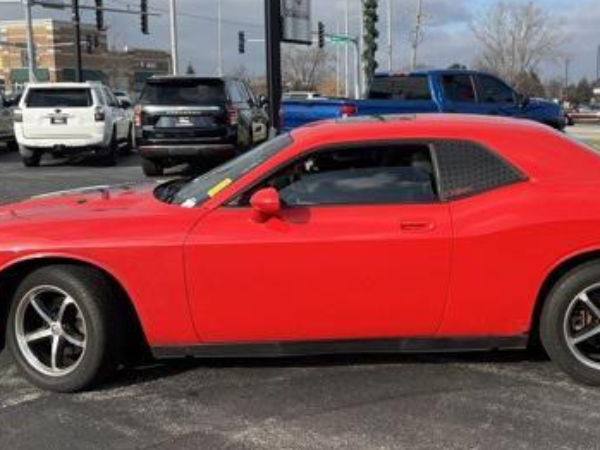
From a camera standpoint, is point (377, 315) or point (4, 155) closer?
point (377, 315)

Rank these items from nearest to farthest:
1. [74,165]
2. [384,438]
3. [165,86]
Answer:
[384,438] < [165,86] < [74,165]

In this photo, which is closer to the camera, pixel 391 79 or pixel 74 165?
pixel 391 79

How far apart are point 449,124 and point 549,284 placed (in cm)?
105

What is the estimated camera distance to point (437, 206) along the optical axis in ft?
13.5

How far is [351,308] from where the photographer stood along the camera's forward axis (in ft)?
13.5

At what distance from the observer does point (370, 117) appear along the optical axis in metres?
4.86

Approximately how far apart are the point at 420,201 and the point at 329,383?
3.67ft

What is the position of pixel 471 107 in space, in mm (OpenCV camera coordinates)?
(3088, -2119, 13917)

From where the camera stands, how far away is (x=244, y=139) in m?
14.6

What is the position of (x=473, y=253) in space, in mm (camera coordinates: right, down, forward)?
(896, 147, 4011)

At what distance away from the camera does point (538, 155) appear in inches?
166

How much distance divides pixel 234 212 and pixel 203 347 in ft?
2.41

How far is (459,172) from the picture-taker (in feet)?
13.8

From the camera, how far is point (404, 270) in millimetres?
4037

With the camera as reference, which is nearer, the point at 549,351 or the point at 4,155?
the point at 549,351

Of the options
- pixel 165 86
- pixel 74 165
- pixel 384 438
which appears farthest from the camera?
pixel 74 165

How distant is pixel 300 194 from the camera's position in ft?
13.9

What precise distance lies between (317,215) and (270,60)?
30.5 ft

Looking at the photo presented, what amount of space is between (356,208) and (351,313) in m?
0.55

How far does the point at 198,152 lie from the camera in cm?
1383

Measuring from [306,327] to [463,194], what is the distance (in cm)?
108

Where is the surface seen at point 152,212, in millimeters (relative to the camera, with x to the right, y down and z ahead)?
(-785, -71, 4354)
